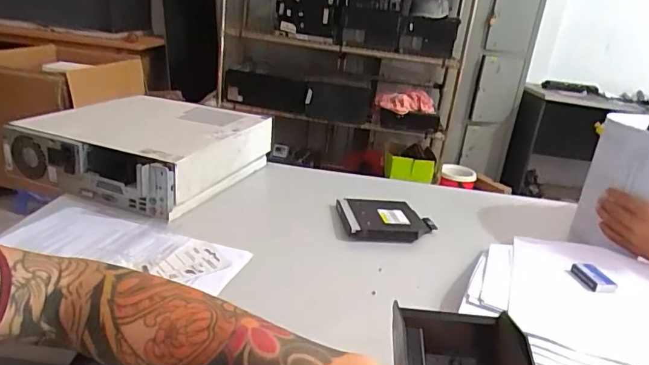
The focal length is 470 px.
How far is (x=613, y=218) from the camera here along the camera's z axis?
0.788 metres

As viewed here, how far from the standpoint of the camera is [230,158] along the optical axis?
34.42 inches

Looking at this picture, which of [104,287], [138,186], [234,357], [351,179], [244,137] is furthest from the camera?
[351,179]

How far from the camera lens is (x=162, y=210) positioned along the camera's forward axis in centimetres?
75.1

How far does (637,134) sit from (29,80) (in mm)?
2639

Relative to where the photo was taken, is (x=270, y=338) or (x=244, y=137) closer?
(x=270, y=338)

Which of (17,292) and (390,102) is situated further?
(390,102)

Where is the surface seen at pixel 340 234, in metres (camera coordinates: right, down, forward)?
(0.025, 0.083, 0.757)

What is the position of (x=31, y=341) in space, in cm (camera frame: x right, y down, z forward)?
(-19.7, 10.7, 32.1)

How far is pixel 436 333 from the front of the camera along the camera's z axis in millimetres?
363

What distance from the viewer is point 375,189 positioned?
3.276 feet

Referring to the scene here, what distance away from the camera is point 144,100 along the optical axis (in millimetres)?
1128

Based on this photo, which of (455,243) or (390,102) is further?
(390,102)

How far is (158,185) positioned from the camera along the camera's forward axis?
0.738 m

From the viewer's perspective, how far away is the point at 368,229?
0.751m

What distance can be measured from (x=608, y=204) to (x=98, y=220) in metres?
0.836

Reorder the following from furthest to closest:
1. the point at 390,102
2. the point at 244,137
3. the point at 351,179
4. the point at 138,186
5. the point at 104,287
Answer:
the point at 390,102 → the point at 351,179 → the point at 244,137 → the point at 138,186 → the point at 104,287

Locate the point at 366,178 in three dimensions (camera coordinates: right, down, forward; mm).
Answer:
(94, -8, 1055)

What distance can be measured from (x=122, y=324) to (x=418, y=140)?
8.898ft

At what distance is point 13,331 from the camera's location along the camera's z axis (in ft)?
1.005

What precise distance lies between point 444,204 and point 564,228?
0.276 m

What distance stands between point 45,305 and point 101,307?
0.039 metres

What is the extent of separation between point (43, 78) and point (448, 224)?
7.784 ft
